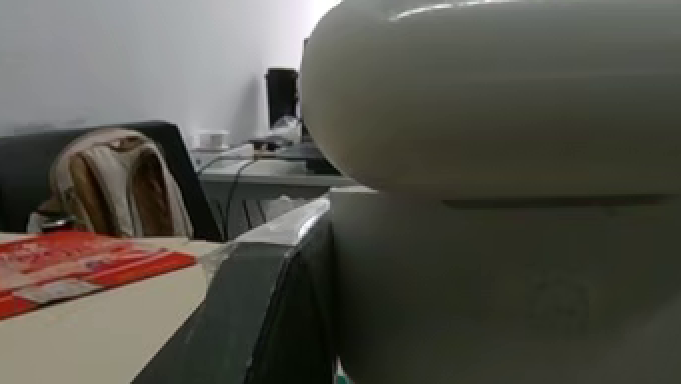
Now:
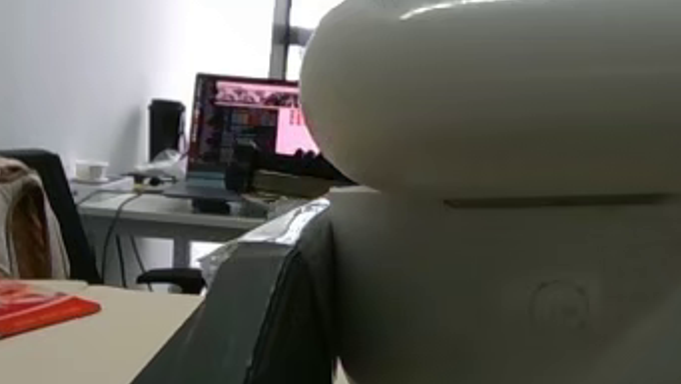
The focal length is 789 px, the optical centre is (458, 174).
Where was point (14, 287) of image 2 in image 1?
[122, 244]
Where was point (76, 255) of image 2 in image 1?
[198, 217]
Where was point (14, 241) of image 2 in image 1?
[137, 205]
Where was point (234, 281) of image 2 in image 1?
on the gripper
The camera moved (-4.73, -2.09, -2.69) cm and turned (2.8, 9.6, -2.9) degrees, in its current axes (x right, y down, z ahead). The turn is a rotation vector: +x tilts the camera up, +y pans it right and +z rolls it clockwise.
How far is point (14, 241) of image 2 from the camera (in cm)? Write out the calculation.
In image 1: (137, 205)
Lens distortion: small
Without the rotation = (137, 205) rotated by (-2.8, -9.6, 2.9) degrees = (-34, 227)
Disparity in x = -34 − 14 = -48 px
Pixels from centre = -34 − 458 = -492 px
Depth = (focal length × move right − pixels from centre × move ahead) / disparity = (789 × (-4.73) − (-492) × (-2.69)) / (-48) = (-3731.97 − 1323.48) / (-48) = -5055.45 / (-48) = 105.3 cm
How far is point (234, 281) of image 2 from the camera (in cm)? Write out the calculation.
In image 1: it moves with the camera, so can't triangulate
Depth by eye ≈ 7.8 cm
